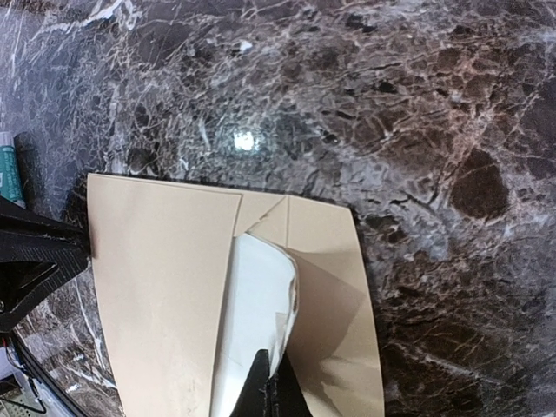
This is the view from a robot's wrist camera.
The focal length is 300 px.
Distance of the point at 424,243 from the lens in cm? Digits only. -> 7.0
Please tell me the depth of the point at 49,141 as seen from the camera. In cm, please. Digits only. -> 15.3
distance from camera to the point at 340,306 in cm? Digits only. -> 8.0
